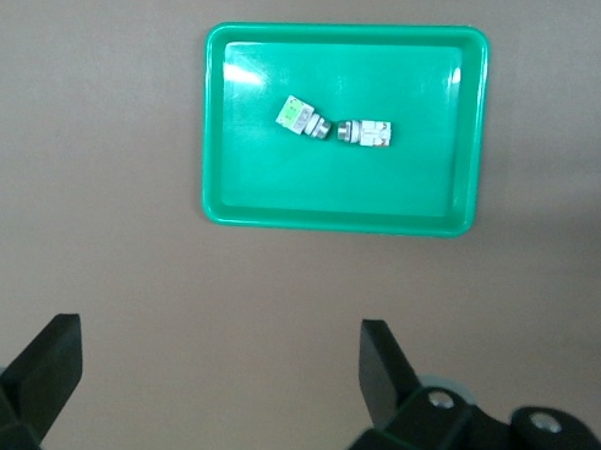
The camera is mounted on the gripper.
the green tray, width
Approx. 13.4 inches.

